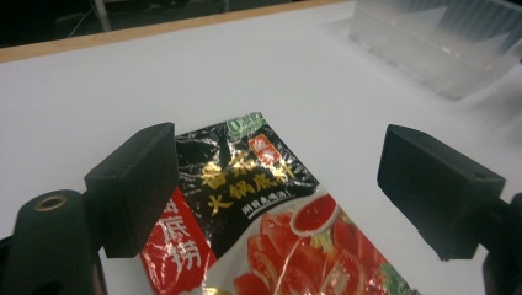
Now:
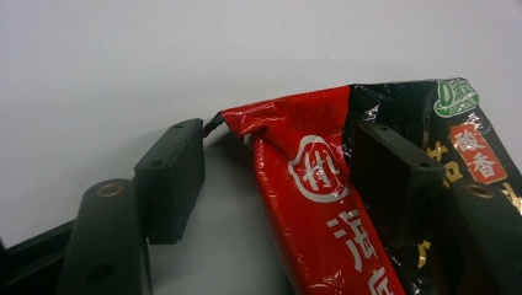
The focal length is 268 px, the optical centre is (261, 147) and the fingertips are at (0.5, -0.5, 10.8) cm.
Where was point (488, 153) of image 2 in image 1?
[270, 147]
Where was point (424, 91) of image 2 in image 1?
[218, 129]
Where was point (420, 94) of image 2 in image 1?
[215, 131]
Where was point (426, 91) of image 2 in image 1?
[220, 128]
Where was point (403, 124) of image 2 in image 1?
[207, 151]
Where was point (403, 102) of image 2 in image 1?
[203, 140]
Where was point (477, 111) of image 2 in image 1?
[265, 126]
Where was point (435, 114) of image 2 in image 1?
[231, 138]
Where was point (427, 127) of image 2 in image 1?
[233, 144]
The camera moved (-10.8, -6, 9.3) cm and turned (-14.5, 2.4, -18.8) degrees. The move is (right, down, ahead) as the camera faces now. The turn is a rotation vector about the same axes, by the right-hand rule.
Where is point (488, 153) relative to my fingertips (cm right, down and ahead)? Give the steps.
Match in image 1: (270, 147)
Lens distortion: small
With the camera's turn undone = (270, 147) rotated by (14.5, -2.4, 18.8) degrees = (270, 80)
Parallax in x = 270 - 488 = -218 px
Pixels from centre = 270 - 261 = 9 px
Depth = (focal length · move right - pixels from centre · move ahead) / parallax = (268 · (-10.8) - 9 · 9.3) / (-218) = (-2894.4 - 83.7) / (-218) = -2978.1 / (-218) = 13.7 cm
Right of the camera ≈ 11.8 cm
Down from the camera ≈ 0.3 cm
Offset = (right, down, depth) - fingertips = (11.8, 0.3, 13.7) - (0.5, -0.5, 10.8) = (11.3, 0.8, 2.9) cm
Between the fingers? no
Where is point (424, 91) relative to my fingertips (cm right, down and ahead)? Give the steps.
Match in image 1: (218, 129)
Lens distortion: small
With the camera's turn undone = (218, 129) rotated by (14.5, -2.4, 18.8) degrees = (224, 43)
Parallax in x = 224 - 424 = -200 px
Pixels from centre = 224 - 261 = -37 px
Depth = (focal length · move right - pixels from centre · move ahead) / parallax = (268 · (-10.8) - (-37) · 9.3) / (-200) = (-2894.4 - (-344.1)) / (-200) = -2550.3 / (-200) = 12.8 cm
Right of the camera = (x - centre x) · depth / focal length = (424 - 261) · 12.8 / 268 = 7.8 cm
Down from the camera = (y - centre y) · depth / focal length = (91 - 147) · 12.8 / 268 = -2.7 cm
Offset = (right, down, depth) - fingertips = (7.8, -2.7, 12.8) - (0.5, -0.5, 10.8) = (7.3, -2.2, 2.0) cm
Between the fingers? no
